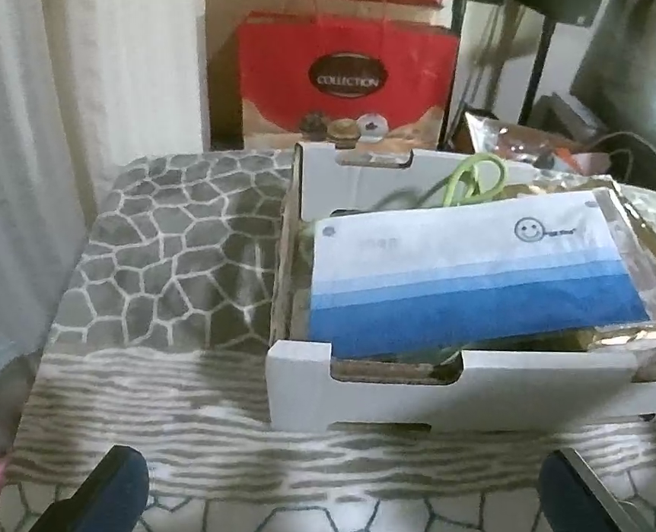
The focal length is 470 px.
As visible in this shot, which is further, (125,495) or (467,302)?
(467,302)

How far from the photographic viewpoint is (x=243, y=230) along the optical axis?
1.123 feet

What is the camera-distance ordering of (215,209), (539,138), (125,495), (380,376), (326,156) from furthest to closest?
(539,138) → (215,209) → (326,156) → (380,376) → (125,495)

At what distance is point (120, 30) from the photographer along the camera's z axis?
0.366 metres

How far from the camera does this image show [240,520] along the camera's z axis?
18.8 centimetres

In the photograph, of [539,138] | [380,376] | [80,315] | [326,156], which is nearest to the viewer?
[380,376]

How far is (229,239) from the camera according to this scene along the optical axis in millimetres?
335

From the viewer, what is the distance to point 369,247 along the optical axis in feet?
0.874

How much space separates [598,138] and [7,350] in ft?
3.607

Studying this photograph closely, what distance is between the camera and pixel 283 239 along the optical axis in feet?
0.841

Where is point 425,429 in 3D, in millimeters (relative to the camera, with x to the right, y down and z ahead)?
(50, 84, 229)

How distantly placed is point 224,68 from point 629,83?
920 mm

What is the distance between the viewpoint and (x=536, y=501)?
0.196m

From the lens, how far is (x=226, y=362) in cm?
25.6

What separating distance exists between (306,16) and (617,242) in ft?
1.899

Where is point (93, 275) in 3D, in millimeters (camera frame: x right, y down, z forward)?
(-165, 3, 304)

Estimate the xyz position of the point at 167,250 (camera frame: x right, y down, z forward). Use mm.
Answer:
(-114, -13, 325)

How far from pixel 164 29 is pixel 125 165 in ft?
0.579

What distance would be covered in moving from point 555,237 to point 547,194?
3.3 cm

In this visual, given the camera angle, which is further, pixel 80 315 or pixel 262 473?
pixel 80 315

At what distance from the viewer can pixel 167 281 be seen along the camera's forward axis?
0.302 m

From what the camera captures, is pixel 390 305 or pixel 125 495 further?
pixel 390 305

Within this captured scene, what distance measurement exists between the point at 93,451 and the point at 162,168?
0.271 metres
